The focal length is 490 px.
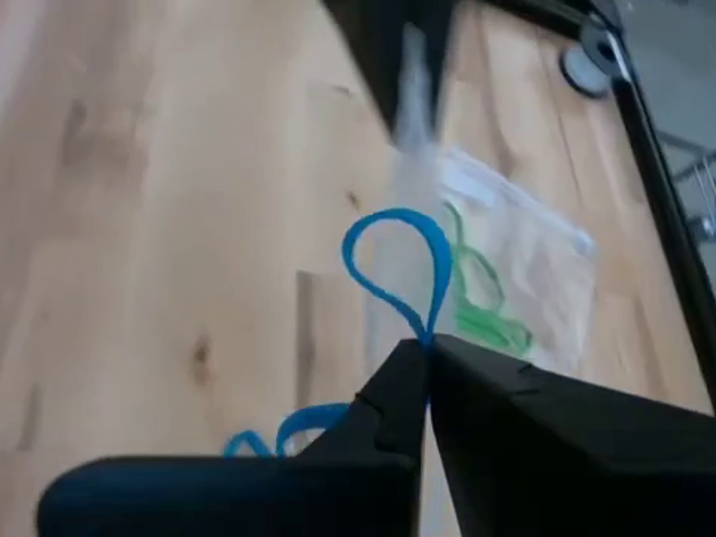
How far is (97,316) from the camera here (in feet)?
0.789

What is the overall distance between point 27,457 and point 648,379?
407 millimetres

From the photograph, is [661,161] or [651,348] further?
[661,161]

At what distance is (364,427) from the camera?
62 mm

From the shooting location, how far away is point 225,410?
24.5 cm

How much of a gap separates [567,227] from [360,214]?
195 mm

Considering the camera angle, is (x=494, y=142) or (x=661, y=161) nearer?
(x=494, y=142)

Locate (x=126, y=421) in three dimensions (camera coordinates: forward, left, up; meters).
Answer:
(0.227, 0.107, -0.071)

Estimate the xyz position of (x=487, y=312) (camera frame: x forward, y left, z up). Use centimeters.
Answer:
(33.5, -9.1, -3.1)

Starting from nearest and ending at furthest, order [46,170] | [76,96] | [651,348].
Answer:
[46,170] → [76,96] → [651,348]

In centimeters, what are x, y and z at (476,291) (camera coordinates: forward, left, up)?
(33.9, -8.4, -1.6)

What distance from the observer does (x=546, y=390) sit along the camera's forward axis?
68mm

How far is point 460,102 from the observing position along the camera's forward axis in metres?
0.416

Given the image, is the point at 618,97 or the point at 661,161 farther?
the point at 618,97

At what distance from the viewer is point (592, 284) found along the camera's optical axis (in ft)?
1.284

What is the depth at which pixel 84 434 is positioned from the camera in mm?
219

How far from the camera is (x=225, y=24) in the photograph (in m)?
0.347

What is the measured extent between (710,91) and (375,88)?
302.3cm

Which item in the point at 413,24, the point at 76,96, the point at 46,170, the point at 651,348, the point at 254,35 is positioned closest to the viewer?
the point at 413,24

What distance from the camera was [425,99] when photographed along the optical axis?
0.397 ft

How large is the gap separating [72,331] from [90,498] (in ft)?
0.752

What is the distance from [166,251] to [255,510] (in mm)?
250

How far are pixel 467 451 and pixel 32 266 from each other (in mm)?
239
